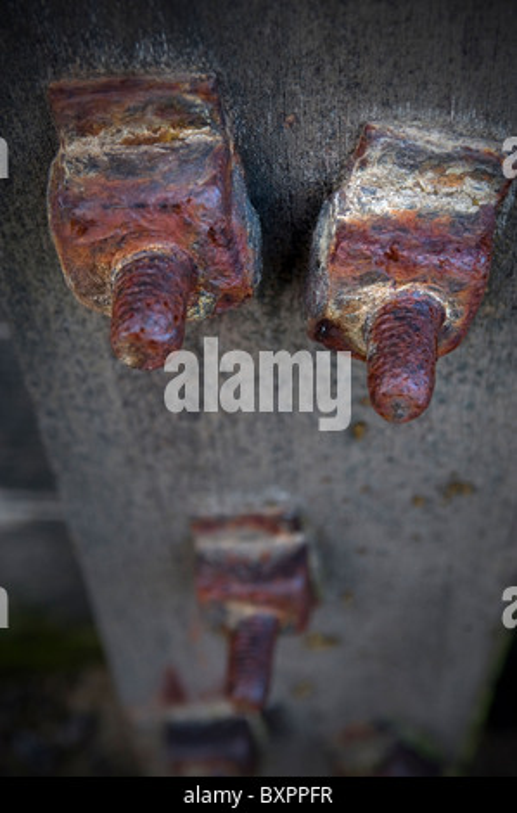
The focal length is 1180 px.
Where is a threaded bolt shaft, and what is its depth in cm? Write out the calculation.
Location: (403, 357)
Opposite edges: (395, 422), (414, 294)
Apparent span = √((414 - 395)² + (422 - 294)²) = 129 px
Real span ≈ 3.2 cm
Depth = focal length × real span / apparent span = 1180 × 3.2 / 129 = 29.3 cm
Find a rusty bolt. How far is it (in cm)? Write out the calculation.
Location: (149, 208)
Opposite edges: (125, 80), (173, 350)
Apparent span = √((173 - 125)² + (350 - 80)²) = 274 px
Real span ≈ 6.9 cm
Depth = focal length × real span / apparent span = 1180 × 6.9 / 274 = 29.7 cm
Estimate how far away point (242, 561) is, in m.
0.432
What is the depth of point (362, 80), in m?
0.307
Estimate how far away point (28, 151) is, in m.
0.322
